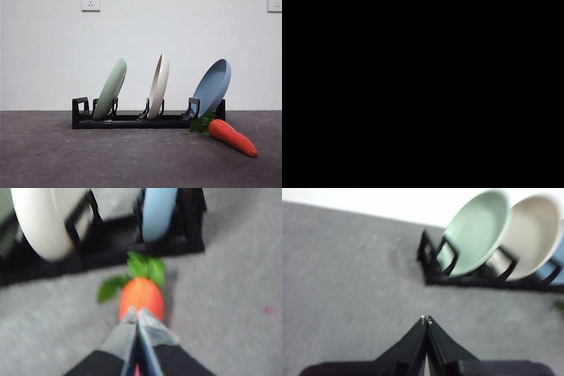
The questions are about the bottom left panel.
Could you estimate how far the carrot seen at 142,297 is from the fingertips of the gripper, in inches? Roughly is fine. It measures 7 in.
